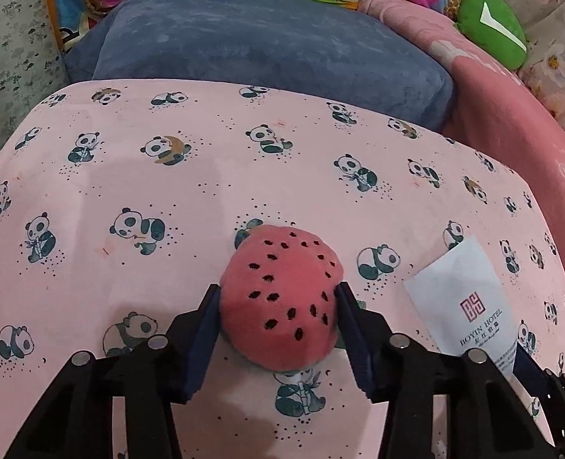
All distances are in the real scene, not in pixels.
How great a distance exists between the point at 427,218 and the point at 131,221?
20.8 centimetres

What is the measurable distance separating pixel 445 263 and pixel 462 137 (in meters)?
0.515

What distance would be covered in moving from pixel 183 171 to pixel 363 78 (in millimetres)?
369

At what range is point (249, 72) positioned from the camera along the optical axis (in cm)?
31.1

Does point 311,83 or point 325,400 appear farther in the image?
point 311,83

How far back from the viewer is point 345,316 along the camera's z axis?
0.332 feet

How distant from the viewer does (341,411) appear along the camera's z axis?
0.115 metres

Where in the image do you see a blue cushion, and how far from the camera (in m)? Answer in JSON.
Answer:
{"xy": [267, 48], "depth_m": 0.316}

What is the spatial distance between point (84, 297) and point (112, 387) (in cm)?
7.9

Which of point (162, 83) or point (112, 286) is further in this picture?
point (162, 83)

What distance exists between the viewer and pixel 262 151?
195 mm

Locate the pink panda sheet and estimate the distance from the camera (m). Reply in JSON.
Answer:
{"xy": [107, 195], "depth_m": 0.152}

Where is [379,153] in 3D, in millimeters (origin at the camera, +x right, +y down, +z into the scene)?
(84, -65, 221)

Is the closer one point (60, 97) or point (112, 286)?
point (112, 286)

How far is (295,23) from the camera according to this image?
412 mm

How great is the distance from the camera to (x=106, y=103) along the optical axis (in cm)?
19.9

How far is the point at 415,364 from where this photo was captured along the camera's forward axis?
0.067 m

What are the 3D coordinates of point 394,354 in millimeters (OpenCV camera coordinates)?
(34, 39, 73)

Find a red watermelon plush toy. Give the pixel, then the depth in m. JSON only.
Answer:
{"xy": [281, 302], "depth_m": 0.103}

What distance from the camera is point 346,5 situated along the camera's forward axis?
24.04 inches
